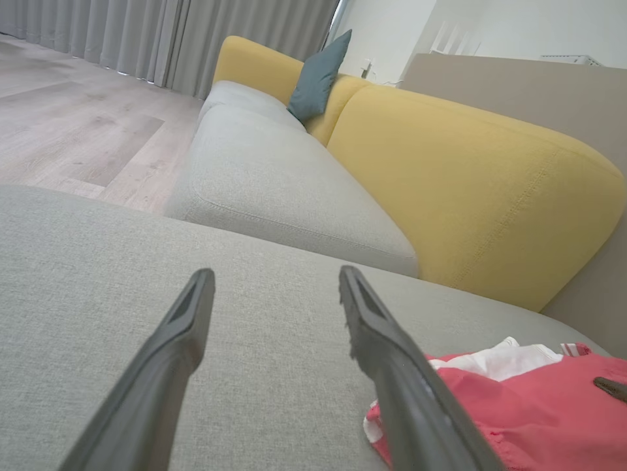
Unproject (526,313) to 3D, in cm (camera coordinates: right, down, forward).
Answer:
(39.7, 14.7, 62.9)

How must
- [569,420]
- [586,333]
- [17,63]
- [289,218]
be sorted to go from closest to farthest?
[569,420] < [289,218] < [586,333] < [17,63]

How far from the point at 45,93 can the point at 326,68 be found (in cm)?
163.2

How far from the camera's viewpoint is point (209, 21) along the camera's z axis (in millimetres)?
3089

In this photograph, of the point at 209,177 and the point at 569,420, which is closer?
the point at 569,420

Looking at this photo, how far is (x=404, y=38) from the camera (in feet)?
6.177

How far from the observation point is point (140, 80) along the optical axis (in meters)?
3.056

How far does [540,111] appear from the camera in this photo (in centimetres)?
102.6

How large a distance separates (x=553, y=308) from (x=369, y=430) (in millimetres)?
813

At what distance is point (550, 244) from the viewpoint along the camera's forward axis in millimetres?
705

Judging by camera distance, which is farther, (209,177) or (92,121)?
(92,121)

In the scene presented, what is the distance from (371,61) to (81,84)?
81.29 inches

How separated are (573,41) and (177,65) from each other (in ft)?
10.507

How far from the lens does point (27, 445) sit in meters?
0.139

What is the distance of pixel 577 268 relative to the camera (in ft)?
2.545

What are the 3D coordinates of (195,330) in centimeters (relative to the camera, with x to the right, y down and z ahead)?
(-3.0, 2.4, 7.8)

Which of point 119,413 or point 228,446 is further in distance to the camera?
point 228,446

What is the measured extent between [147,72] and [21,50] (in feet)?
3.516

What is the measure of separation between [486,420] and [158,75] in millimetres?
3796

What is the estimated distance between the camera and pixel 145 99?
8.033 ft

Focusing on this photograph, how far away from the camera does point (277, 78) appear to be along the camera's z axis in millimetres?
2632

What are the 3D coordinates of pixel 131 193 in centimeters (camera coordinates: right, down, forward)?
(-67.9, -16.0, 112.7)

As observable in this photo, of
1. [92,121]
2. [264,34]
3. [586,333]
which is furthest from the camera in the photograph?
[264,34]
